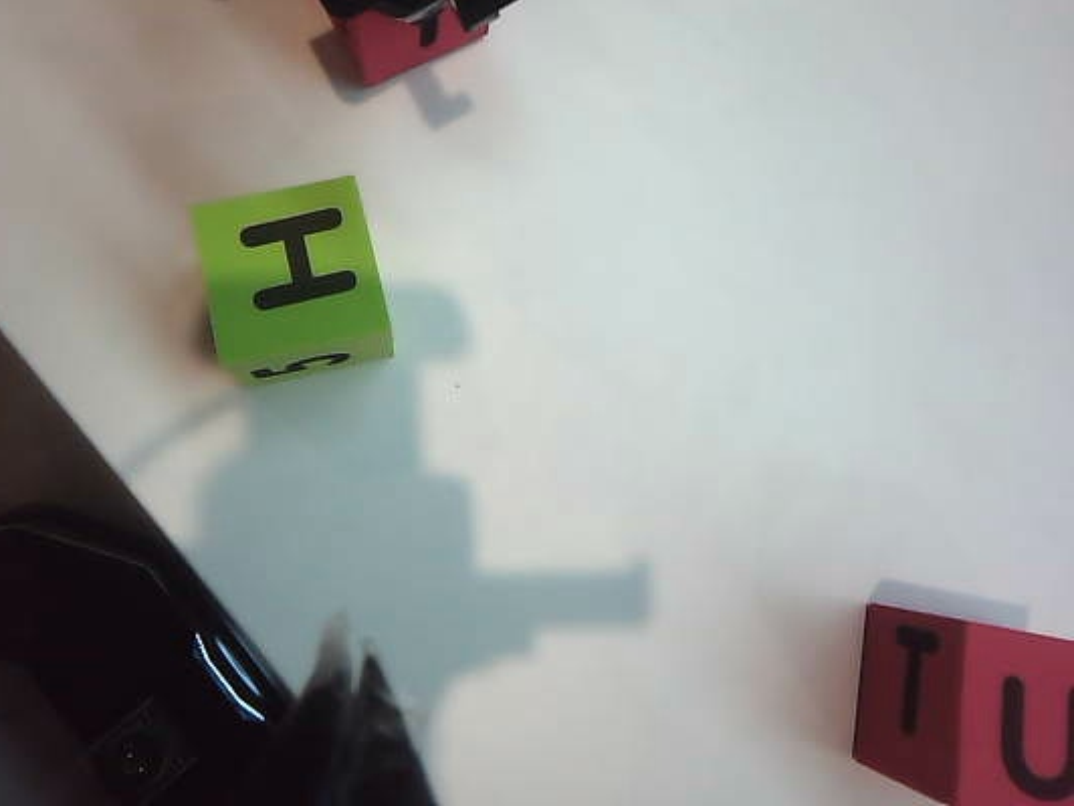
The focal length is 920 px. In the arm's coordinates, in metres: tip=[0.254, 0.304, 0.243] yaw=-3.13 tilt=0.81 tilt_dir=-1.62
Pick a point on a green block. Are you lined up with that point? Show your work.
Green block: at (291, 271)
Where the gripper would land if lowered vertically: (374, 596)
Gap right in the image ≈ -0.028 m
Gap up in the image ≈ 0.093 m
Image right, in the arm's axes = (cos(yaw), sin(yaw)) = (cos(-3.13), sin(-3.13)) = (-1.000, -0.012)
Image up, in the arm's axes = (-sin(yaw), cos(yaw)) = (0.012, -1.000)
Move = gap right · image right + gap up · image up = -0.028 · (-1.000, -0.012) + 0.093 · (0.012, -1.000) = (0.029, -0.093) m
New position = tip + move = (0.254, 0.304) + (0.029, -0.093) = (0.283, 0.211) m
Length of the move = √(0.029² + (-0.093)²) = 0.097 m
Lined up (within 0.02 m)? 0.097 ≥ 0.02, so no
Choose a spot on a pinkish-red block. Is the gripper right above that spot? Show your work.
Pinkish-red block: at (384, 47)
Where the gripper would land if lowered vertically: (374, 596)
Gap right in the image ≈ -0.004 m
Gap up in the image ≈ 0.183 m
Image right, in the arm's axes = (cos(yaw), sin(yaw)) = (cos(-3.13), sin(-3.13)) = (-1.000, -0.012)
Image up, in the arm's axes = (-sin(yaw), cos(yaw)) = (0.012, -1.000)
Move = gap right · image right + gap up · image up = -0.004 · (-1.000, -0.012) + 0.183 · (0.012, -1.000) = (0.006, -0.183) m
New position = tip + move = (0.254, 0.304) + (0.006, -0.183) = (0.260, 0.121) m
Length of the move = √(0.006² + (-0.183)²) = 0.183 m
Lined up (within 0.02 m)? 0.183 ≥ 0.02, so no
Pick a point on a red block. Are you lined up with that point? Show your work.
Red block: at (963, 699)
Where the gripper would land if lowered vertically: (374, 596)
Gap right in the image ≈ 0.163 m
Gap up in the image ≈ -0.022 m
Image right, in the arm's axes = (cos(yaw), sin(yaw)) = (cos(-3.13), sin(-3.13)) = (-1.000, -0.012)
Image up, in the arm's axes = (-sin(yaw), cos(yaw)) = (0.012, -1.000)
Move = gap right · image right + gap up · image up = 0.163 · (-1.000, -0.012) + (-0.022) · (0.012, -1.000) = (-0.163, 0.020) m
New position = tip + move = (0.254, 0.304) + (-0.163, 0.020) = (0.091, 0.324) m
Length of the move = √((-0.163)² + 0.020²) = 0.164 m
Lined up (within 0.02 m)? 0.164 ≥ 0.02, so no
